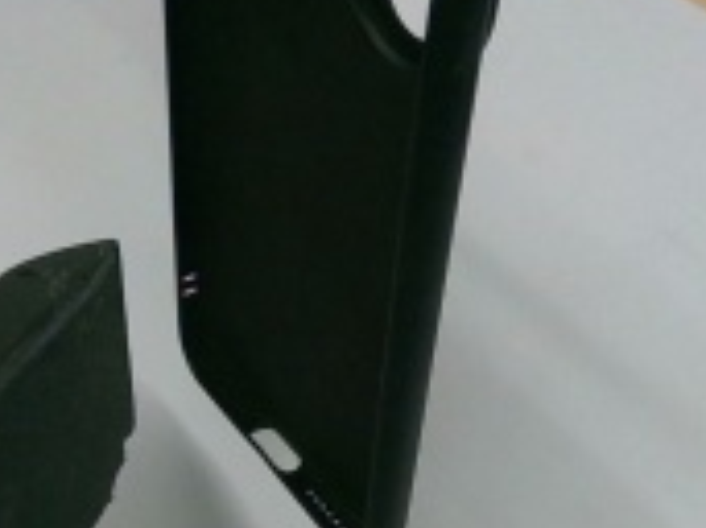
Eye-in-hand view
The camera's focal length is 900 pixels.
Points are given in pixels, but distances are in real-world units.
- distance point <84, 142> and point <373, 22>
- 19.1 cm
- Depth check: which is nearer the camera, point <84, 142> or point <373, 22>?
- point <373, 22>
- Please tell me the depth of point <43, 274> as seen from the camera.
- 8.8 cm
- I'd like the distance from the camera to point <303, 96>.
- 14.9 cm
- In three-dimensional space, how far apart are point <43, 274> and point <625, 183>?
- 26.5 cm
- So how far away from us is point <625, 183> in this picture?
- 31.8 cm
